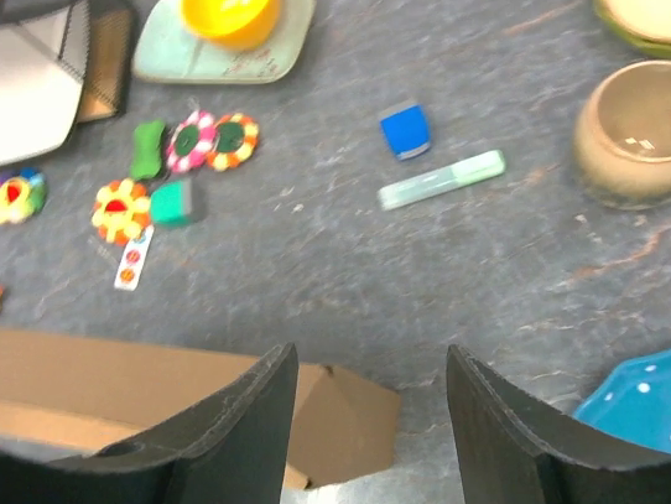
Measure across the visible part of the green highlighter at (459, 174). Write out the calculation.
Real span ≈ 11.7 cm
Endpoints: (381, 201), (503, 160)
Span in the image = sqrt((503 - 381)^2 + (201 - 160)^2) = 129 px
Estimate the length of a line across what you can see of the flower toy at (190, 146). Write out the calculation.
Real span ≈ 7.2 cm
Endpoints: (177, 173), (207, 113)
Span in the image = sqrt((207 - 177)^2 + (173 - 113)^2) = 67 px
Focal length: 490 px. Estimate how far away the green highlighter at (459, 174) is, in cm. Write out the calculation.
Depth = focal length * real span / span in the image = 490 * 11.7 / 129 = 44.4 cm
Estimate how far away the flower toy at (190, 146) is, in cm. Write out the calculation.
Depth = focal length * real span / span in the image = 490 * 7.2 / 67 = 52.7 cm
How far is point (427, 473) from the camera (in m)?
0.391
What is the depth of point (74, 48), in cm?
59.1
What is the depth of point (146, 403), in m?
0.239
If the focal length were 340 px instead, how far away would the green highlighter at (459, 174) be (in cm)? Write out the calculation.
Depth = focal length * real span / span in the image = 340 * 11.7 / 129 = 30.8 cm
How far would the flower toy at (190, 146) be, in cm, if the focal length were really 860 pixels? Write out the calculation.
Depth = focal length * real span / span in the image = 860 * 7.2 / 67 = 92.4 cm
